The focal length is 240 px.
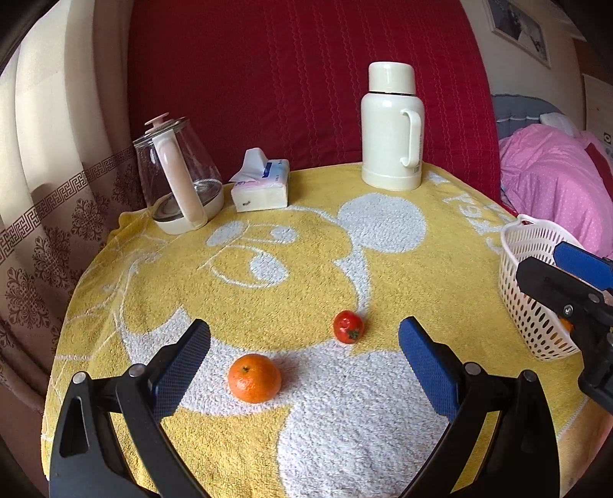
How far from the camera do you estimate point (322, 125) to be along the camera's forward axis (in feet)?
2.63

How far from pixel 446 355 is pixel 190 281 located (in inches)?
10.97

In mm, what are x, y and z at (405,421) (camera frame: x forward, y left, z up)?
(129, -75, -124)

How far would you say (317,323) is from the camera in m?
0.21

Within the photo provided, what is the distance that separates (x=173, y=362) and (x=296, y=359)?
0.428ft

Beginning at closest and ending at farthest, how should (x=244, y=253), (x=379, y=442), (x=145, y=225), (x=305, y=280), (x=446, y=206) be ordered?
1. (x=379, y=442)
2. (x=305, y=280)
3. (x=244, y=253)
4. (x=446, y=206)
5. (x=145, y=225)

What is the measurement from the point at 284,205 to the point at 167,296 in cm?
23.4

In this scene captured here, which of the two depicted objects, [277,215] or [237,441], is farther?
[277,215]

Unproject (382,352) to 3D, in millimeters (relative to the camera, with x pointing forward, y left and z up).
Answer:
(180, -67, -84)

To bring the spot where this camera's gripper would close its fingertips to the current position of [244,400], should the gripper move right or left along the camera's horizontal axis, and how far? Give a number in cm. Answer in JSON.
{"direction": "left", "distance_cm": 4.3}

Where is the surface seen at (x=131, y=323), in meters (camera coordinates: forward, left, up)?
(0.220, 0.209, -0.085)

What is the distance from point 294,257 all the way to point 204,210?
0.571 ft

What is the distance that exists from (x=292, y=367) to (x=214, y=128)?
2.941ft

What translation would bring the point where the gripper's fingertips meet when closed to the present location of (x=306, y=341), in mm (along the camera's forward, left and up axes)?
(68, -3, -44)

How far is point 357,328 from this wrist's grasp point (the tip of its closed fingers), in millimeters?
72

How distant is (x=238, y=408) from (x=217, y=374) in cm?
3.9

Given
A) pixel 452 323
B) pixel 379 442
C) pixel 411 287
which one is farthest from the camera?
pixel 411 287

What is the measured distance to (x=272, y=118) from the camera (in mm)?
779

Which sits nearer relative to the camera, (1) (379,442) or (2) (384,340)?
(1) (379,442)

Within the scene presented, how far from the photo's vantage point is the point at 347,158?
0.86 metres

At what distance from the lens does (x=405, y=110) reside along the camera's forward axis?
0.31 meters

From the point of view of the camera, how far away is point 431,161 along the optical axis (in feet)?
2.79

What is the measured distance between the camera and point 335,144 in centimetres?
83.3

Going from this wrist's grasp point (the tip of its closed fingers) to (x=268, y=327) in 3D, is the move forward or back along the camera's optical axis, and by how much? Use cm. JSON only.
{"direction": "forward", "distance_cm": 8.4}

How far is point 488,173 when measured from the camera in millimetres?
860

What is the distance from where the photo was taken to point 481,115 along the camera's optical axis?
75.5 centimetres

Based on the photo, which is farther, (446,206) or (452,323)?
(446,206)
